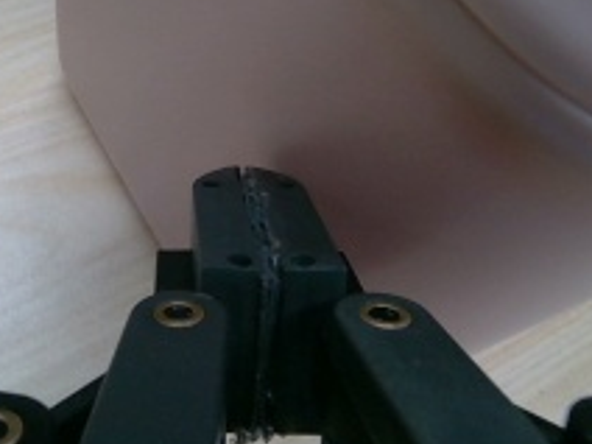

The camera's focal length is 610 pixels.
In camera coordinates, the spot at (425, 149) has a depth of 8 centimeters.
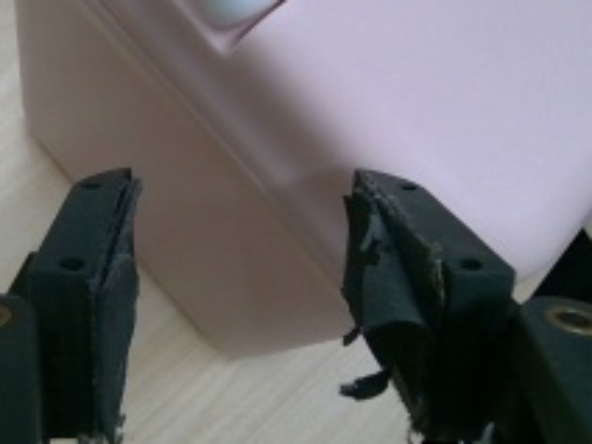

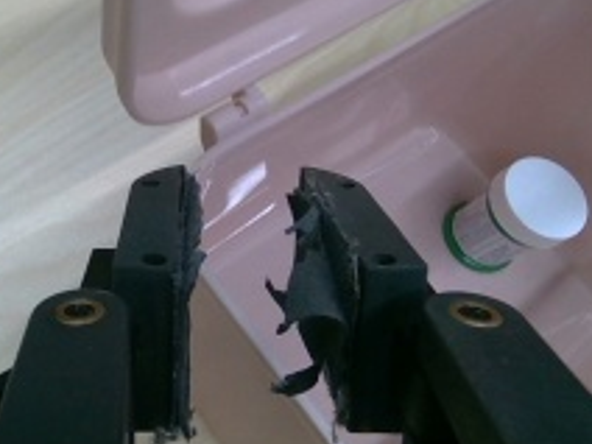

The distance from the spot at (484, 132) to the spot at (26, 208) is 24 centimeters.
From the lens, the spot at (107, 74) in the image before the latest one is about 15 centimeters away.
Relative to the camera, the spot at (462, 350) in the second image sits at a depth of 8 centimeters.
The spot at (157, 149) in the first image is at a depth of 16 centimeters.
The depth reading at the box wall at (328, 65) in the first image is 8 centimeters.
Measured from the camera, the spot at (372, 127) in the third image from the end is 8 centimeters away.
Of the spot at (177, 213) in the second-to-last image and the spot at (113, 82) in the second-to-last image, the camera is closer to the spot at (113, 82) in the second-to-last image.
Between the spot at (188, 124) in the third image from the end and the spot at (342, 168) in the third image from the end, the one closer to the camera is the spot at (342, 168) in the third image from the end.
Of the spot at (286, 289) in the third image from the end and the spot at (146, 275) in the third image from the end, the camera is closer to the spot at (286, 289) in the third image from the end.
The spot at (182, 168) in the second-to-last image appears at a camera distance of 16 centimeters.
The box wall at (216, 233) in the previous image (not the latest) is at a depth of 17 centimeters.
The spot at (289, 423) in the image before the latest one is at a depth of 25 centimeters.
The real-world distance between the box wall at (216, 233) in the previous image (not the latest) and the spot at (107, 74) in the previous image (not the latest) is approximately 5 centimeters.
